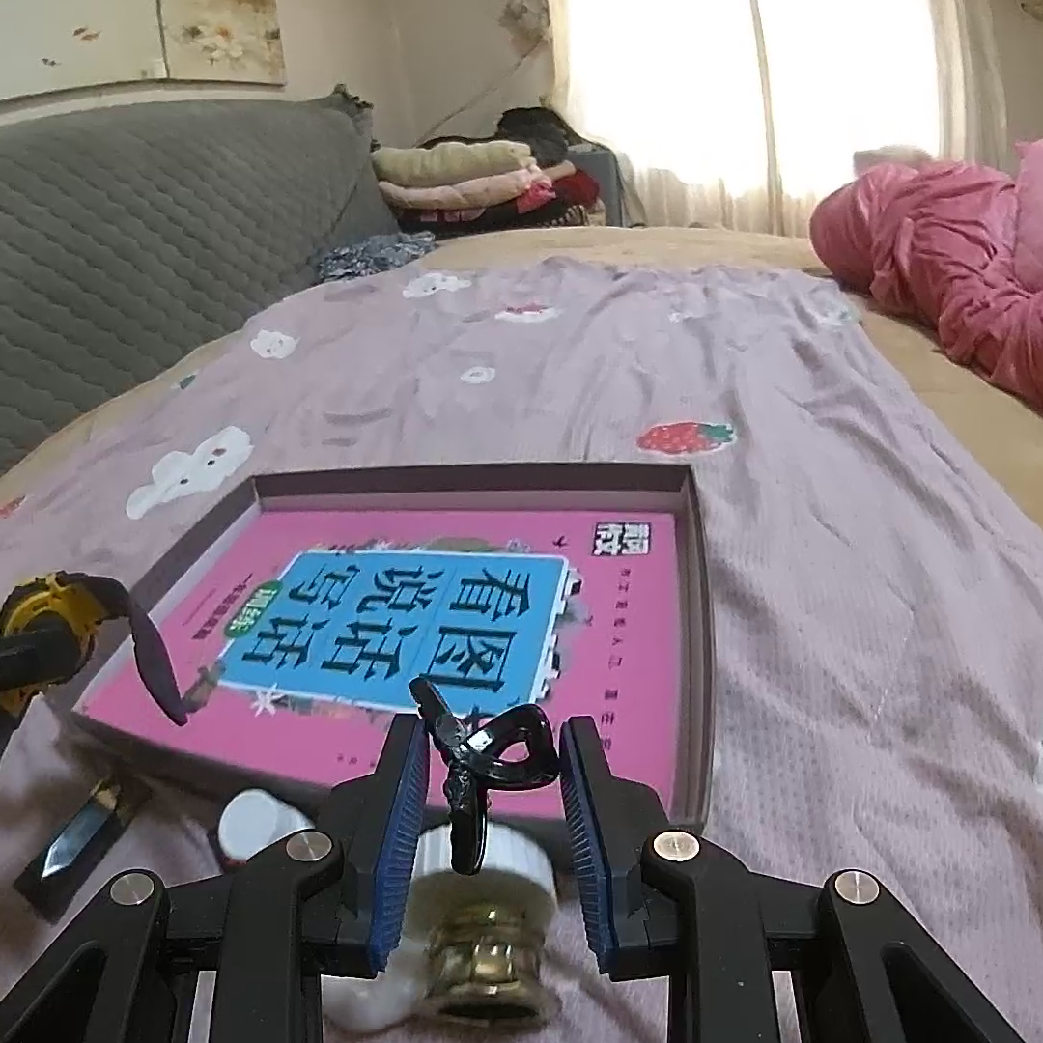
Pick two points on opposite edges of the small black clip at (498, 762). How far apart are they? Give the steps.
Real size ≈ 2.2 cm
Opposite edges: (446, 775), (556, 749)
Apparent size = sqrt((556 - 446)^2 + (775 - 749)^2) = 113 px
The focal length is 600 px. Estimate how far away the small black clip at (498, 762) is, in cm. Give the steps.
Depth = focal length * real size / apparent size = 600 * 2.2 / 113 = 11.7 cm
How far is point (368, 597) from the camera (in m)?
0.312
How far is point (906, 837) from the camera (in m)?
0.162
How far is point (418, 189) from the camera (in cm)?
162.1
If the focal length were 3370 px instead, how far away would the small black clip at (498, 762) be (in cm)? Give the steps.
Depth = focal length * real size / apparent size = 3370 * 2.2 / 113 = 65.6 cm
